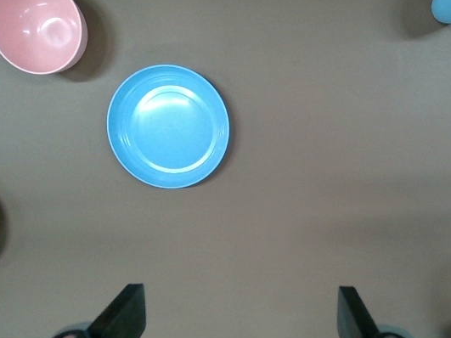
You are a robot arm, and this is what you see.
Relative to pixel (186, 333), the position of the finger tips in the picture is higher.
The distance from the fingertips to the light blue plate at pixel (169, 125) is 434mm.
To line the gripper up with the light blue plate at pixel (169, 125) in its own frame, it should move 146mm to the left and 97mm up.
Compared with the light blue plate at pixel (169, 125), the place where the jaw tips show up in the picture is lower.
